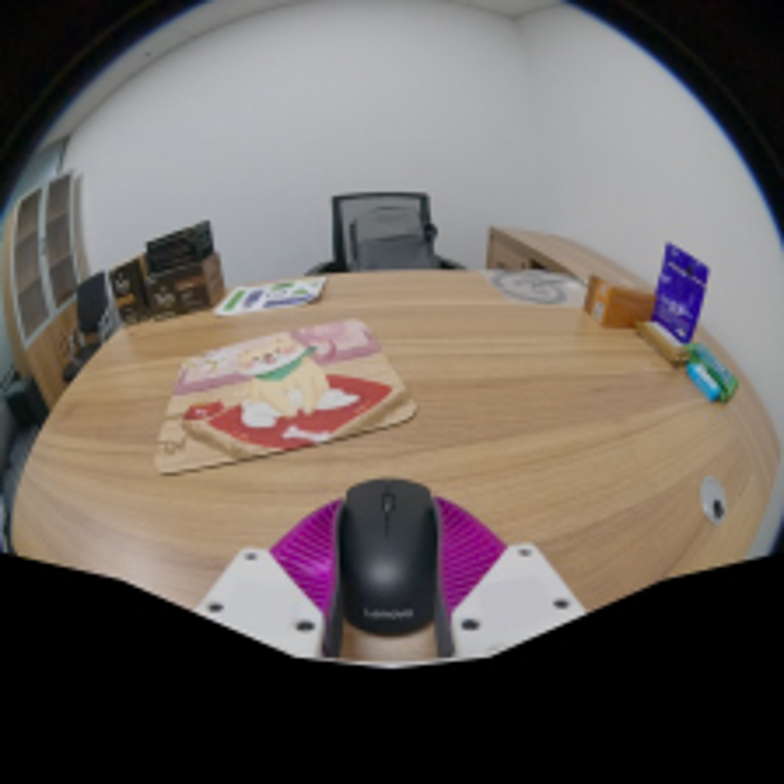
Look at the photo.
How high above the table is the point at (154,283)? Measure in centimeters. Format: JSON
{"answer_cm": 8}

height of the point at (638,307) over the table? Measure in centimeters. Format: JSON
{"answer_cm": 5}

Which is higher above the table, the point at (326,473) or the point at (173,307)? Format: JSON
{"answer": "point at (173,307)"}

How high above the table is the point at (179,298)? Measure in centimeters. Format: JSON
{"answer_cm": 4}

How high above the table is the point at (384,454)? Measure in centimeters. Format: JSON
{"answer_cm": 0}

